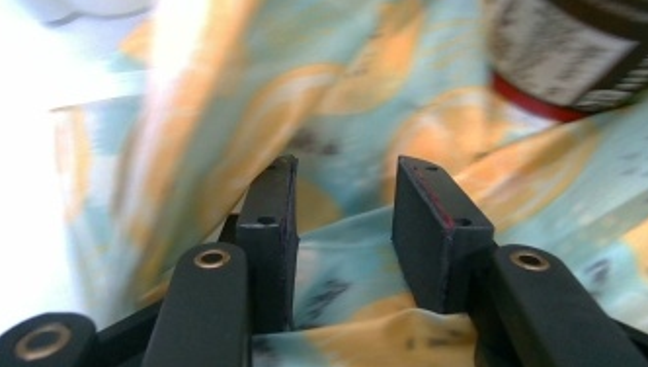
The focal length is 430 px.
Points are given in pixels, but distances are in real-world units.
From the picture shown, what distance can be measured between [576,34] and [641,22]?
12mm

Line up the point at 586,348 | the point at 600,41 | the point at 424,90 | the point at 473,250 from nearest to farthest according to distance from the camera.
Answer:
1. the point at 586,348
2. the point at 473,250
3. the point at 600,41
4. the point at 424,90

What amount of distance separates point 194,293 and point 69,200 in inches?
3.05

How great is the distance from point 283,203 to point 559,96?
71 mm

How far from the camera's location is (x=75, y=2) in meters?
0.128

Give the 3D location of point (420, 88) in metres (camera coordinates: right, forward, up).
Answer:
(0.027, 0.119, 0.027)

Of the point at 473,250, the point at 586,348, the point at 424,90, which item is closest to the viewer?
the point at 586,348

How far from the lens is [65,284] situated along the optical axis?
107mm

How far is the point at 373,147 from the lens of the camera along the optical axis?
0.104m

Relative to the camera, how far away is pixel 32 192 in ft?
0.384

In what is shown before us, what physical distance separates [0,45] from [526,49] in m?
0.162

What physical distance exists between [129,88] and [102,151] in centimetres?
2.2

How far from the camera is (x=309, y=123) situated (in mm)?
114

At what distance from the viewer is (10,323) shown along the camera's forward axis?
10.6 centimetres

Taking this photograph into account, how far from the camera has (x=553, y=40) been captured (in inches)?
4.07

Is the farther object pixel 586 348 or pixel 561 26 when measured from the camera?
pixel 561 26

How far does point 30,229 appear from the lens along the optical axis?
11.4cm

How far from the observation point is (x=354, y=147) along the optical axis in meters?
0.104

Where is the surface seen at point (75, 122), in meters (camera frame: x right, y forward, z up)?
(-0.073, 0.120, 0.018)

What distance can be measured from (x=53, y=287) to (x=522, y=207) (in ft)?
0.386

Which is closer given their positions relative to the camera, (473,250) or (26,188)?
(473,250)

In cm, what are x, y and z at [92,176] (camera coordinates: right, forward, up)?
(-5.9, 10.6, 0.2)

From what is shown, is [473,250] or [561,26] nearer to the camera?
[473,250]
